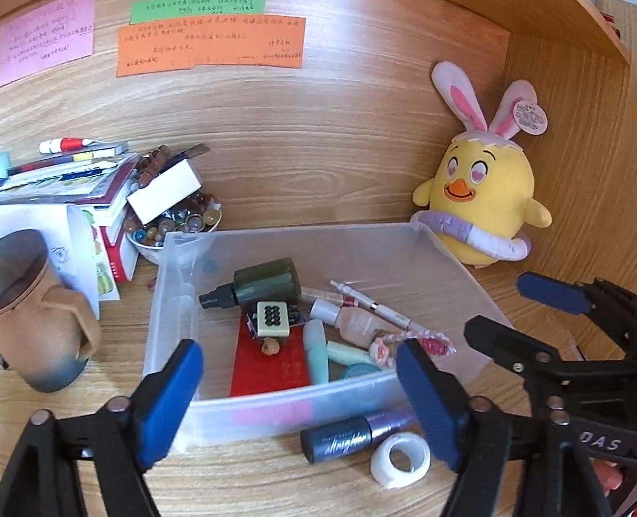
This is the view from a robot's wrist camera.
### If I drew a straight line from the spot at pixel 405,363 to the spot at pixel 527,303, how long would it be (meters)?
0.352 m

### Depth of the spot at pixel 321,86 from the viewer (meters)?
0.316 m

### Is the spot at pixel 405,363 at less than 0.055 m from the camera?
no

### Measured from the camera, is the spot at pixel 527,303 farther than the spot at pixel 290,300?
yes

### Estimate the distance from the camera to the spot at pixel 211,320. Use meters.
0.265 m

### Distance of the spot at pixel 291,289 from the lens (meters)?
0.249 m

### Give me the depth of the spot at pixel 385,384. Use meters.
0.165 m

